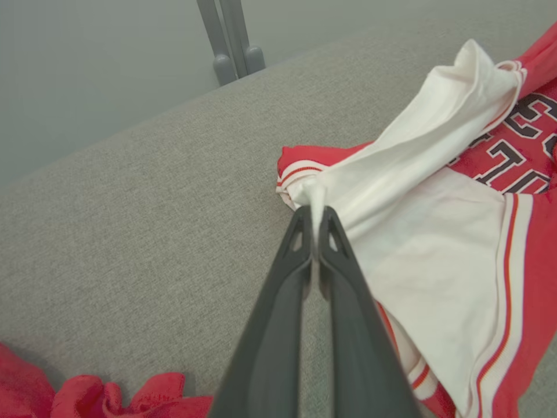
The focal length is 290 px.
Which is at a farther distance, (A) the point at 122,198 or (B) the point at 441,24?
(B) the point at 441,24

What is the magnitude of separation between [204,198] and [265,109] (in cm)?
12.0

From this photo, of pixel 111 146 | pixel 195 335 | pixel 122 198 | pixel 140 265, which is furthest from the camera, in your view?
pixel 111 146

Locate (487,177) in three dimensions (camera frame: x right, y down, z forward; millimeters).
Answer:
(169, -26, 211)

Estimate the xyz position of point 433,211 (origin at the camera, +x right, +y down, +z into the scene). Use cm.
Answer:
(11.5, 0.2, 20.1)

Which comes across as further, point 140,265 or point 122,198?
point 122,198

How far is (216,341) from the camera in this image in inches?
7.20

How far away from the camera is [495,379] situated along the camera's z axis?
0.148 m

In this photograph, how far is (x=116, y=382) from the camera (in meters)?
0.179

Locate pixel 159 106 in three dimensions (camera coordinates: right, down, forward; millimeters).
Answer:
(-251, -218, 614)

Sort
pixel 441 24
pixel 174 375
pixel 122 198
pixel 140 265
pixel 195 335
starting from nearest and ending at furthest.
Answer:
1. pixel 174 375
2. pixel 195 335
3. pixel 140 265
4. pixel 122 198
5. pixel 441 24

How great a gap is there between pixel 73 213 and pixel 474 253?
32.0 cm

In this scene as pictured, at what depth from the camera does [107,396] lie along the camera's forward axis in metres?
0.167

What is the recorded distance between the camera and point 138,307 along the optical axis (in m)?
0.201

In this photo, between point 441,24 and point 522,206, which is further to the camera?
point 441,24

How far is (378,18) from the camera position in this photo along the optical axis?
0.710 meters

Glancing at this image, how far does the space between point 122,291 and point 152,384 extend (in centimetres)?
7.4

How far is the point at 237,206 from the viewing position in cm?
23.2

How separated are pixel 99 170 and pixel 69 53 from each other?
33.4 centimetres

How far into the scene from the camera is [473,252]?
0.604 ft

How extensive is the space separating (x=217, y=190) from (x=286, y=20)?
54.1 centimetres

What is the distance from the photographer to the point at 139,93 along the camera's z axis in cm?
57.4

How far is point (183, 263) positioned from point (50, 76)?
48.5cm
